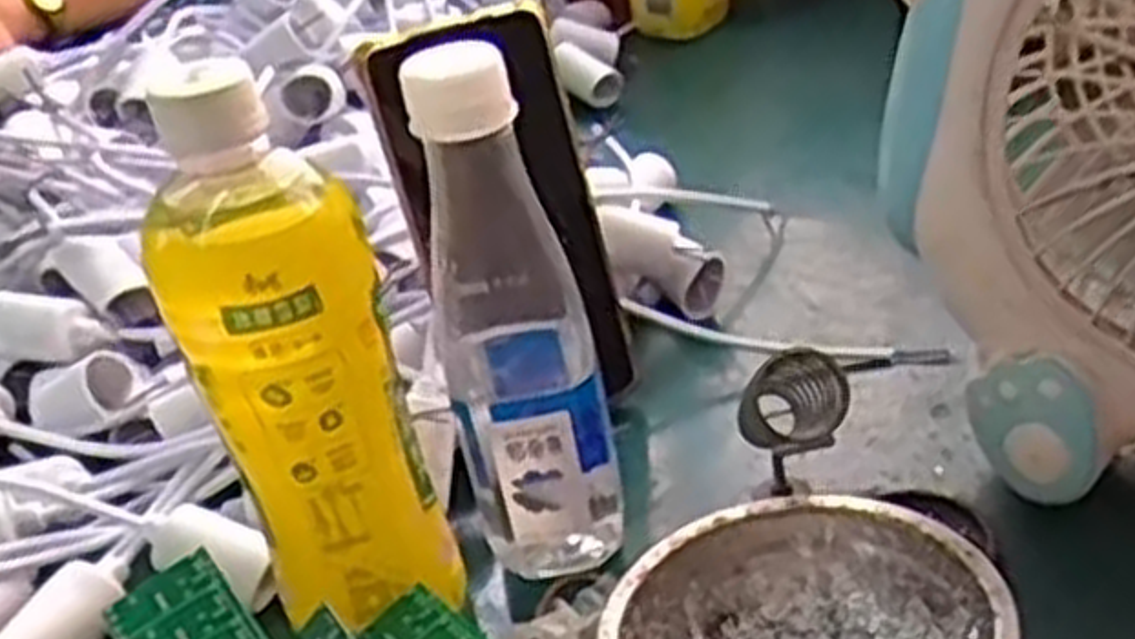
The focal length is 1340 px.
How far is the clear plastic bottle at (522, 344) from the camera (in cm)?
47.3
